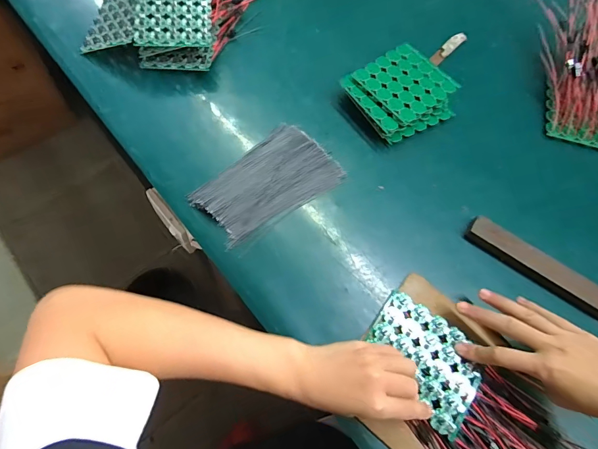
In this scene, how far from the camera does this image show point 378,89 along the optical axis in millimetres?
547

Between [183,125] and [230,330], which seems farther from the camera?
[183,125]

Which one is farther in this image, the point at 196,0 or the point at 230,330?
the point at 196,0

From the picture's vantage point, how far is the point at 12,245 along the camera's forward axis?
1.155 meters

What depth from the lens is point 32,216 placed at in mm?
1137

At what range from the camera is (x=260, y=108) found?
0.564 meters

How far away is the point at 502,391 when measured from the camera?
0.425 metres

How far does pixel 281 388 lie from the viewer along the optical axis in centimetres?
35.0

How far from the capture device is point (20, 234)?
44.84 inches

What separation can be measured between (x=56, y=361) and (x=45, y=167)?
1155 millimetres

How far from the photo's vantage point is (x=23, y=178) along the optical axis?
1165 mm

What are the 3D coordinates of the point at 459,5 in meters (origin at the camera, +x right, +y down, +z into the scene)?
(0.305, -0.419, 0.754)

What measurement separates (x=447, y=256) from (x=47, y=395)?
0.444 metres

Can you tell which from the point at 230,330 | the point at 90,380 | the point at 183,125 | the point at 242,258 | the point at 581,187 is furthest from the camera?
the point at 581,187

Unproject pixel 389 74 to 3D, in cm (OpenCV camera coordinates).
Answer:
(13.0, -21.7, 56.3)

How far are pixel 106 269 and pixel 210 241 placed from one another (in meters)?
0.957

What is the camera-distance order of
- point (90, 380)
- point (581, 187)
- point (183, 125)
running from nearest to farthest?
1. point (90, 380)
2. point (183, 125)
3. point (581, 187)

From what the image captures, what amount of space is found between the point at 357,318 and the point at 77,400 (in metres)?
0.287

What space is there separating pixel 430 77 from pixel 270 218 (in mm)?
326

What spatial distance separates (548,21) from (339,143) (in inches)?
15.67

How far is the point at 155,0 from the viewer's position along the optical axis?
538mm

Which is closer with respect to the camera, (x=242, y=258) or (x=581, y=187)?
(x=242, y=258)

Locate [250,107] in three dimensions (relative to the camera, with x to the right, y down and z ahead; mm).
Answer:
(-73, -175, 562)
